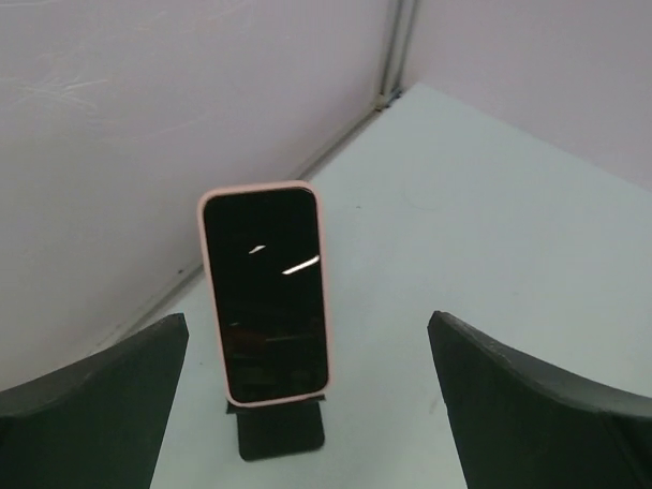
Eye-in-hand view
Input: how far do the fingers have to go forward to get to the stand at (283,429)
Use inches.
Output: Roughly 1.2 inches.
Input: how far do the fingers have to go forward to get to the pink case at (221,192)
Use inches.
Output: Roughly 4.1 inches.
Input: how far do the fingers have to go forward to get to the phone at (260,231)
Use inches.
Output: Roughly 3.7 inches.
Input: Left or right of the gripper: the stand at (283,429)?
Output: Left.
